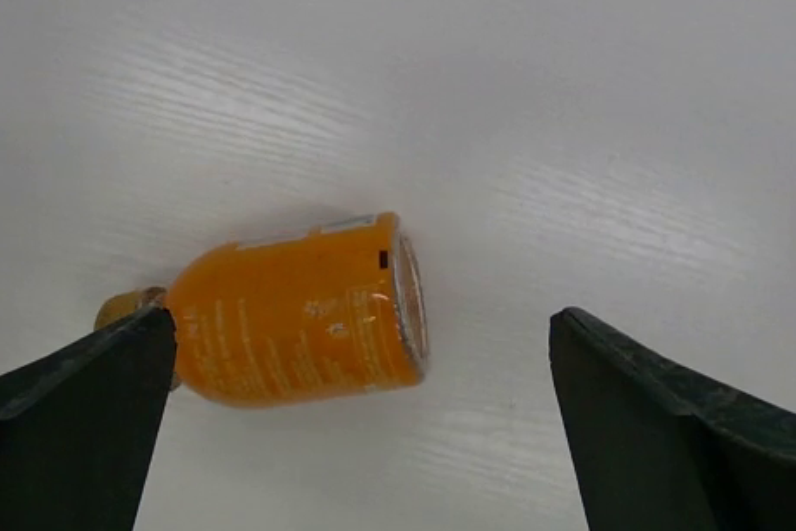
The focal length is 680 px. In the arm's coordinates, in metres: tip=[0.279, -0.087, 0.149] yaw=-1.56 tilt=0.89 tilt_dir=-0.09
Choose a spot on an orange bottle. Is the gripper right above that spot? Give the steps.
Orange bottle: at (305, 315)
Spot straight below the gripper: (344, 288)
Offset right in the picture ≈ -0.013 m
Offset up in the picture ≈ -0.010 m
Picture right, in the arm's axes = (cos(yaw), sin(yaw)) = (cos(-1.56), sin(-1.56)) = (0.011, -1.000)
Picture up, in the arm's axes = (-sin(yaw), cos(yaw)) = (1.000, 0.011)
Move = offset right * picture right + offset up * picture up = -0.013 * (0.011, -1.000) + (-0.010) * (1.000, 0.011) = (-0.010, 0.013) m
Goal = tip + move = (0.279, -0.087) + (-0.010, 0.013) = (0.269, -0.074) m
Length of the move = sqrt((-0.010)^2 + 0.013^2) = 0.016 m
Lined up (within 0.02 m)? 0.016 < 0.02, so yes
